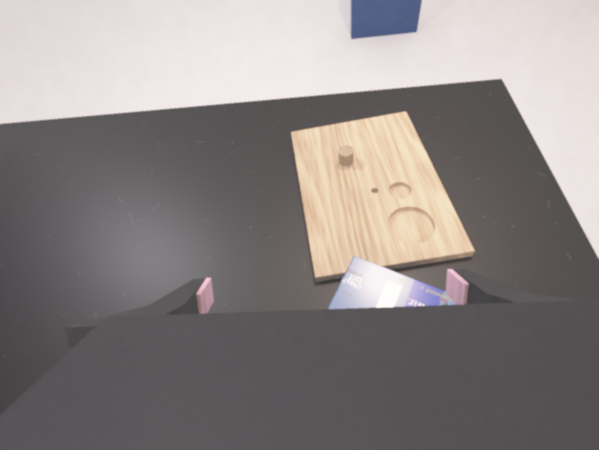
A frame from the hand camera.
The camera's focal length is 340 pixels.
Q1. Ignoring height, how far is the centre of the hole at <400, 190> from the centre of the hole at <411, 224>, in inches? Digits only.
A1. 1.5

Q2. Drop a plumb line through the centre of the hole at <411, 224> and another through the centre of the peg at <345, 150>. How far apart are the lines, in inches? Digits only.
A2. 3.7

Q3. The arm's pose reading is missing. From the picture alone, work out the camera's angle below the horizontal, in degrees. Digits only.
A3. 55

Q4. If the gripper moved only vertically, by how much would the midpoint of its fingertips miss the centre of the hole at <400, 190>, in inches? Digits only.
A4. 5.9

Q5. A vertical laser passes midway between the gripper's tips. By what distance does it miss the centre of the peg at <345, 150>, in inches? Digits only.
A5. 7.0

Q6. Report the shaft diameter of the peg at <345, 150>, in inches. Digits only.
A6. 0.6

